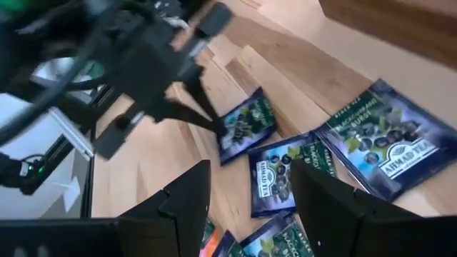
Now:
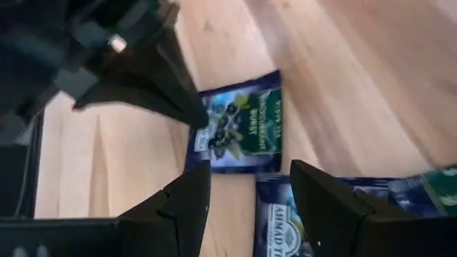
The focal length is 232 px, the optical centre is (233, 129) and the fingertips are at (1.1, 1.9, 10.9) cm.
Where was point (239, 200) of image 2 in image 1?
[240, 174]
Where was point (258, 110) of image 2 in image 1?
[256, 109]
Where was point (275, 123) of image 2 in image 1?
[269, 109]
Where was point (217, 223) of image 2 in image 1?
[229, 194]
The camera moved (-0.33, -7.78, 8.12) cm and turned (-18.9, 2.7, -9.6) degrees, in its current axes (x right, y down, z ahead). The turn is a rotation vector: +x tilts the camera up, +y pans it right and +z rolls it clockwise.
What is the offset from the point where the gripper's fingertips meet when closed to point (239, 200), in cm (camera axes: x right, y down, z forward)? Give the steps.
Match in image 1: (240, 174)
Lens distortion: small
With the camera's turn undone = (240, 174) rotated by (18.9, -2.7, 9.6) degrees = (228, 97)
Shift in y = 97 − 200 = -103 px
Pixels from centre = 97 − 129 = -32 px
Depth = (focal length × move down − pixels from centre × move ahead) ÷ shift = (232 × (-7.78) − (-32) × 8.12) ÷ (-103) = (-1804.96 − (-259.84)) ÷ (-103) = -1545.12 ÷ (-103) = 15.0 cm
Right of the camera = (x − centre x) × depth ÷ focal length = (239 − 233) × 15.0 ÷ 232 = 0.4 cm
Down from the camera = (y − centre y) × depth ÷ focal length = (200 − 129) × 15.0 ÷ 232 = 4.6 cm
From the fingertips = (right, down, depth) − fingertips = (0.4, 4.6, 15.0) − (1.1, 1.9, 10.9) = (-0.7, 2.7, 4.1) cm
Between the fingers? no
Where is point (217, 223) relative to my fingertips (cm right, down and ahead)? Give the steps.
Match in image 1: (229, 194)
Lens distortion: small
With the camera's turn undone = (229, 194) rotated by (18.9, -2.7, 9.6) degrees = (214, 114)
Shift in y = 114 − 223 = -109 px
Pixels from centre = 114 − 129 = -15 px
Depth = (focal length × move down − pixels from centre × move ahead) ÷ shift = (232 × (-7.78) − (-15) × 8.12) ÷ (-109) = (-1804.96 − (-121.8)) ÷ (-109) = -1683.16 ÷ (-109) = 15.4 cm
Right of the camera = (x − centre x) × depth ÷ focal length = (217 − 233) × 15.4 ÷ 232 = -1.1 cm
Down from the camera = (y − centre y) × depth ÷ focal length = (223 − 129) × 15.4 ÷ 232 = 6.2 cm
From the fingertips = (right, down, depth) − fingertips = (-1.1, 6.2, 15.4) − (1.1, 1.9, 10.9) = (-2.2, 4.3, 4.5) cm
Between the fingers? no
